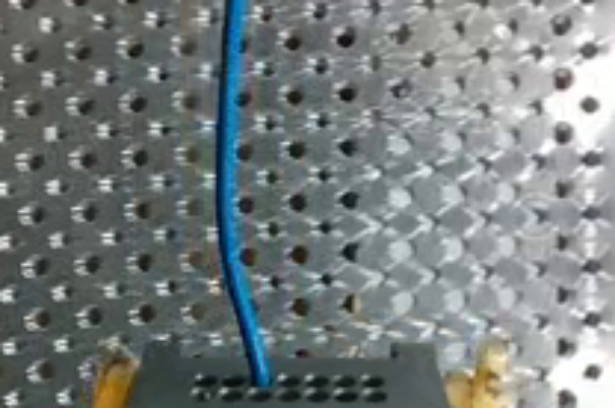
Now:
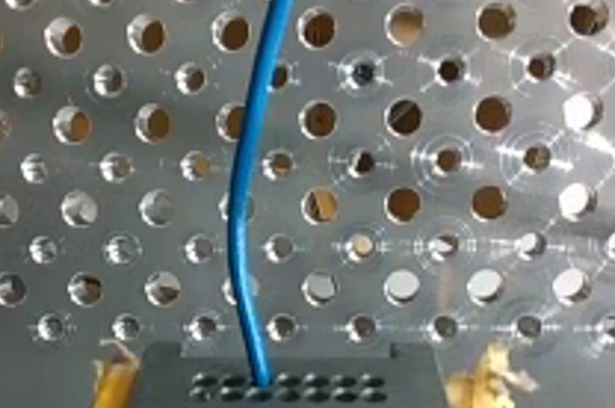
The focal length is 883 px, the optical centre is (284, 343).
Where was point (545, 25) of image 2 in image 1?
out of view
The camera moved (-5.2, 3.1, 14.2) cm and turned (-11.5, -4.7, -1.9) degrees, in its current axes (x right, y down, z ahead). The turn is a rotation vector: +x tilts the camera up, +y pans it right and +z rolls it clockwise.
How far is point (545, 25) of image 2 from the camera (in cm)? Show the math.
Match in image 1: out of view, so can't triangulate
Depth by eye ≈ 20.2 cm
